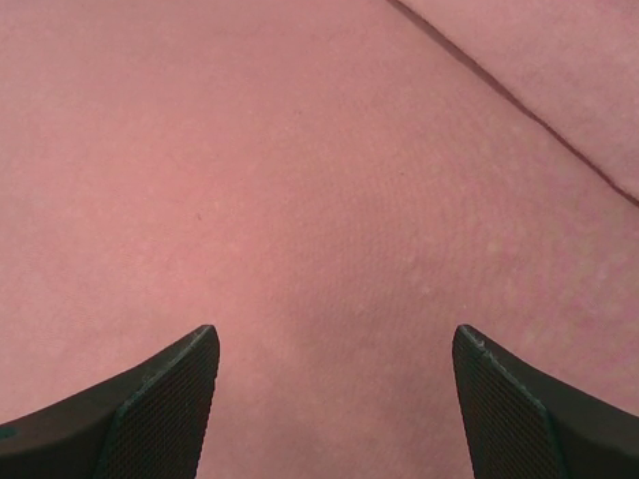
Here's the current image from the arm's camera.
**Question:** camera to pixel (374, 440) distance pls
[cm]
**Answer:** 18.5 cm

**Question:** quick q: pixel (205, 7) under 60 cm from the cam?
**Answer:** yes

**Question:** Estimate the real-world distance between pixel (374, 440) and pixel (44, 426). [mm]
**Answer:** 129 mm

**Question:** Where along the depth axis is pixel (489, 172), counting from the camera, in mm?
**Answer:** 193 mm

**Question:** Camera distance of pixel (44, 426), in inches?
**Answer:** 3.1 in

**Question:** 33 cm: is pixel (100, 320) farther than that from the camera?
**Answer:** no

